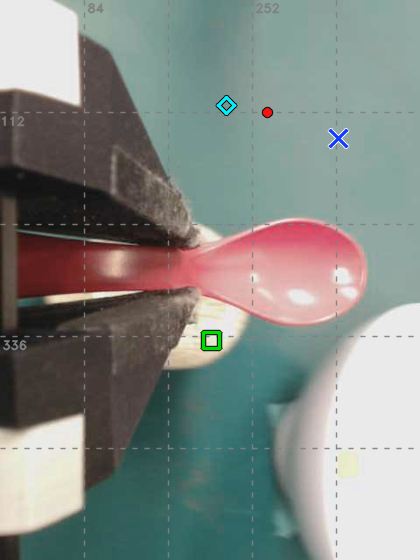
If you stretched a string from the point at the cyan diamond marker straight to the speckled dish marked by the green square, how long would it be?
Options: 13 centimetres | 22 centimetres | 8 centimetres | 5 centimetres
13 centimetres
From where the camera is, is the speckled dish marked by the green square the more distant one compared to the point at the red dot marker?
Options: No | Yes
No
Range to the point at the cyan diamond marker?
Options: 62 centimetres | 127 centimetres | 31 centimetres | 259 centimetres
31 centimetres
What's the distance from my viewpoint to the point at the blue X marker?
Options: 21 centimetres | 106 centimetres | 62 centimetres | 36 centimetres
36 centimetres
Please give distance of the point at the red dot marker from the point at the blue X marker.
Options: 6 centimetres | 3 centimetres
6 centimetres
